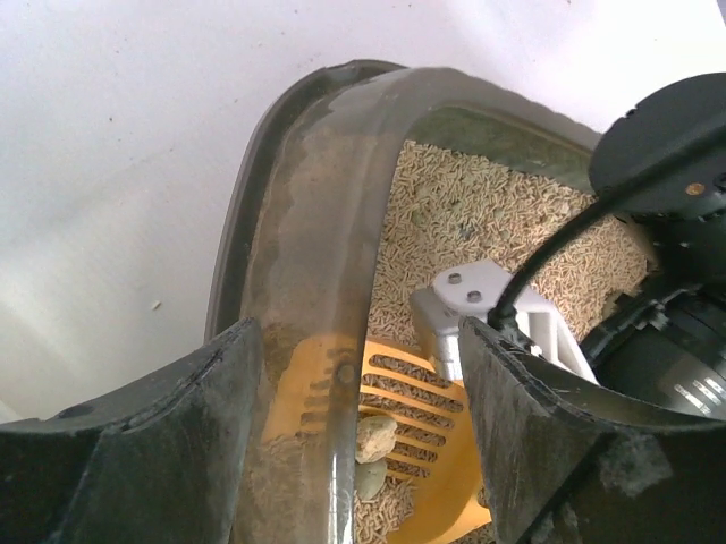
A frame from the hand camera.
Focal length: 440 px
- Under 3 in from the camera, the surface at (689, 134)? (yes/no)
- no
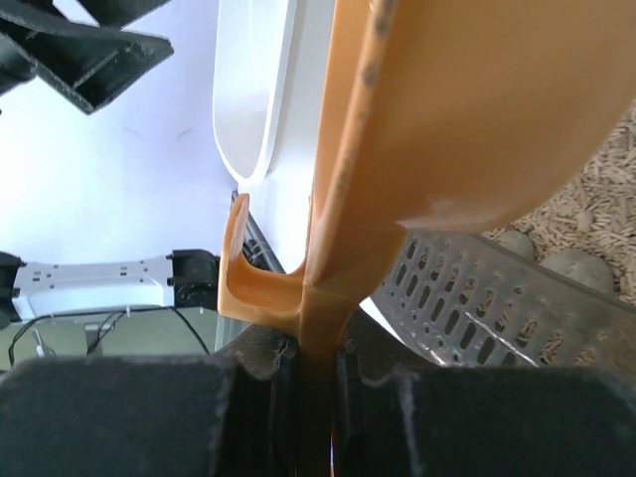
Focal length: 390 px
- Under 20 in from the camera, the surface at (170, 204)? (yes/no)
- no
